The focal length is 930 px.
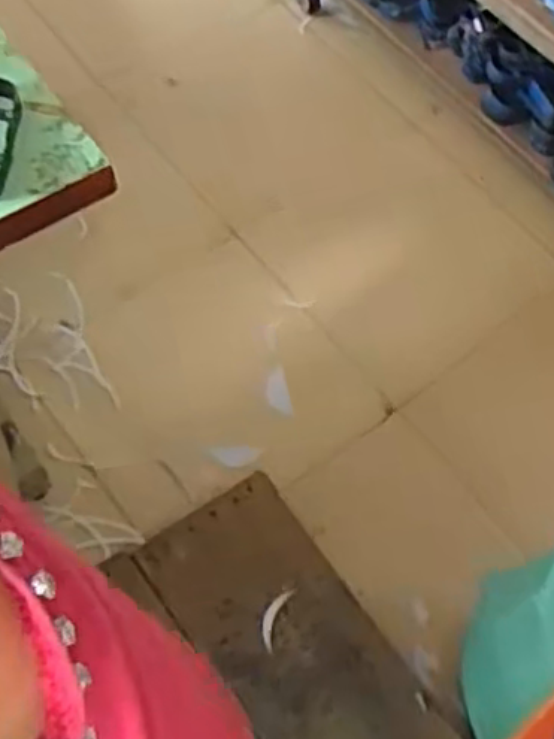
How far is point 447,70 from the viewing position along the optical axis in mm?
1934

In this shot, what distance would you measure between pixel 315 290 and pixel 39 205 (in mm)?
896

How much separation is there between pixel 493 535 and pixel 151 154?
102.7cm

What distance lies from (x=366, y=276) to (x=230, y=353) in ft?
1.043

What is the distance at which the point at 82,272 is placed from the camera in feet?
5.803

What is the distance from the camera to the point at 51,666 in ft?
0.667

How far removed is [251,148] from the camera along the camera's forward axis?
196.1 centimetres

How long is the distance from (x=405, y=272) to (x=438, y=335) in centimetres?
15.2

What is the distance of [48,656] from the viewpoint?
204 millimetres

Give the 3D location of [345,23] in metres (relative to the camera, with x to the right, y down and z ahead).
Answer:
(0.156, -0.787, 2.046)

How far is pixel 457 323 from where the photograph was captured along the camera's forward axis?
5.915ft

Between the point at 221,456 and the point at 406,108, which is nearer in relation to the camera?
the point at 221,456

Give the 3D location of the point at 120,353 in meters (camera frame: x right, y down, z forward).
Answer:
(-0.286, -0.033, 1.733)

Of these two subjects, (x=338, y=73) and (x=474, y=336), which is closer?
(x=474, y=336)

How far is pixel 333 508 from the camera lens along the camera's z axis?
163.8cm

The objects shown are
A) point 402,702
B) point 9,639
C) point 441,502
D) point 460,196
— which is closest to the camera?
point 9,639

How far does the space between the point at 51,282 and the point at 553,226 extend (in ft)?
3.258

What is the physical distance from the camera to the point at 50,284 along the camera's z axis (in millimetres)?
1734

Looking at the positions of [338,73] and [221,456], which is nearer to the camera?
[221,456]

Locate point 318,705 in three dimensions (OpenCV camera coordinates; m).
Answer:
(0.064, 0.493, 1.401)

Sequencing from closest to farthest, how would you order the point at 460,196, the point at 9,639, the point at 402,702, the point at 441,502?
the point at 9,639 < the point at 402,702 < the point at 441,502 < the point at 460,196

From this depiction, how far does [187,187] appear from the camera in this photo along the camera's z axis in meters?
1.917

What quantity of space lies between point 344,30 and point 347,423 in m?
0.939
